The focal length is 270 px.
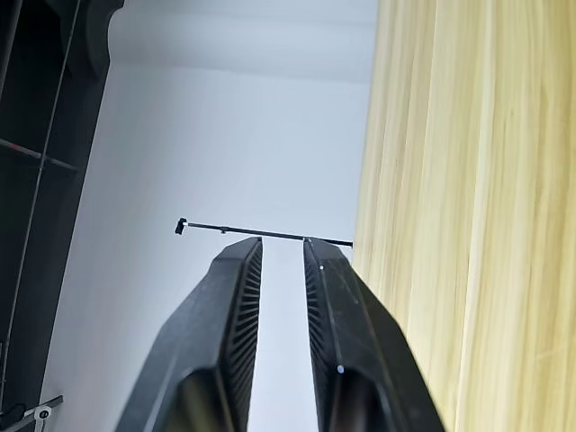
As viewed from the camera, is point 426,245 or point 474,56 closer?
point 474,56

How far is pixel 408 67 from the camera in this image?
53.8cm

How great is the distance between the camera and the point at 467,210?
0.982 feet

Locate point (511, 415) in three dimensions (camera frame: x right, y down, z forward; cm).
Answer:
(17.4, 14.5, 21.2)

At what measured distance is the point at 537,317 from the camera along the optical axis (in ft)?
0.66

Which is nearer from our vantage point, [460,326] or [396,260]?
[460,326]

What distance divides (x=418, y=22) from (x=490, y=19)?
26.5 centimetres

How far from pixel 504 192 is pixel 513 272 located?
0.07 meters

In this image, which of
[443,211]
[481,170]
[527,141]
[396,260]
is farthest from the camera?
[396,260]

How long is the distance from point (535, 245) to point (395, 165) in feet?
1.23

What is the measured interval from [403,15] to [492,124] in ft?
1.64

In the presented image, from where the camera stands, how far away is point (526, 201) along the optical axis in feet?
0.73

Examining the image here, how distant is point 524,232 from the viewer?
0.22 metres

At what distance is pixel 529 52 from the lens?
0.757 feet

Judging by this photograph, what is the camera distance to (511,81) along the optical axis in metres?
0.25

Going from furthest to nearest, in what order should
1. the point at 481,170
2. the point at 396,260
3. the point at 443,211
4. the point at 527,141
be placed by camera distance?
1. the point at 396,260
2. the point at 443,211
3. the point at 481,170
4. the point at 527,141

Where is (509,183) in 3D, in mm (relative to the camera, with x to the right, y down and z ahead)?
(196, -43, 243)

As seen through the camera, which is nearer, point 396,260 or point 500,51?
point 500,51

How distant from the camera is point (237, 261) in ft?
0.24

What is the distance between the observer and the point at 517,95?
0.24 metres

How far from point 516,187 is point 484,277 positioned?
0.285 feet

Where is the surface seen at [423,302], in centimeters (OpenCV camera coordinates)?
(18.4, 9.9, 37.7)

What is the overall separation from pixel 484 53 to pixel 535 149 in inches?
5.92
